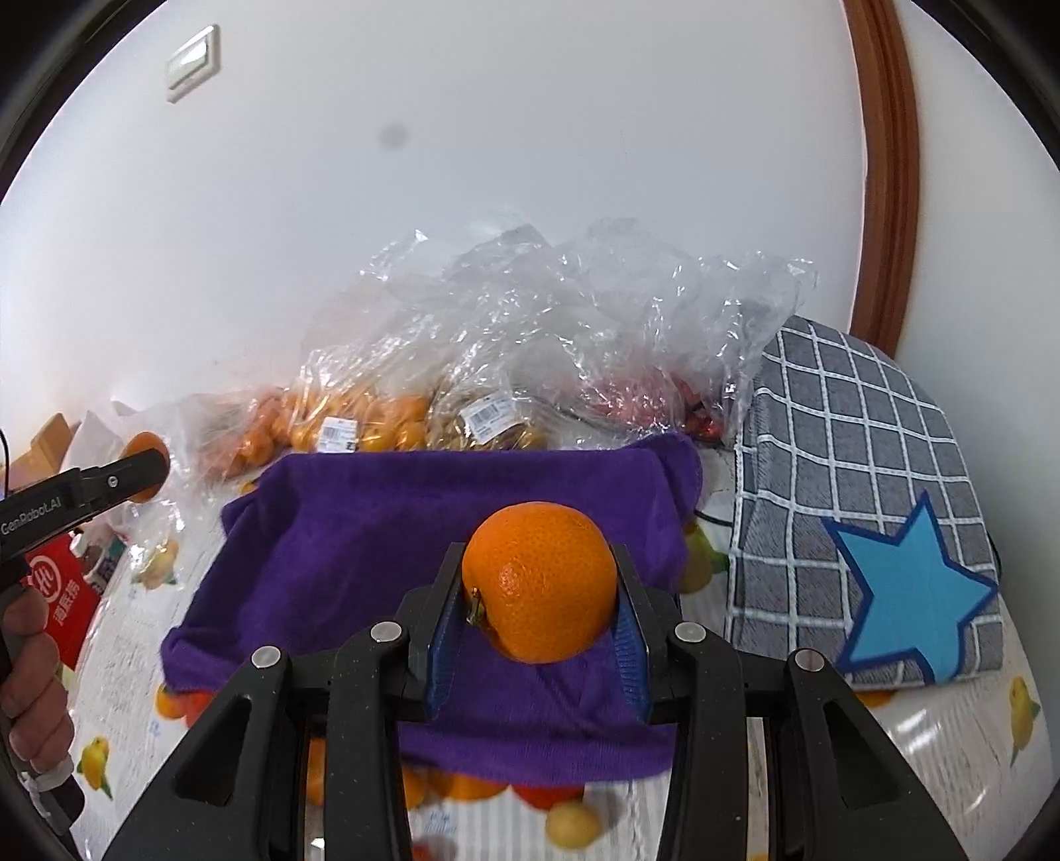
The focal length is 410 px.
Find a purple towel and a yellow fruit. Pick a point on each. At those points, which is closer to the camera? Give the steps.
Purple towel: pixel (325, 548), depth: about 28.5 cm
Yellow fruit: pixel (538, 563), depth: about 9.0 cm
Comparison: 9.0 < 28.5
Closer to the camera: yellow fruit
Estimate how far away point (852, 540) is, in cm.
21.3
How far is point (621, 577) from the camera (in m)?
0.10
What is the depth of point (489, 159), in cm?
32.1
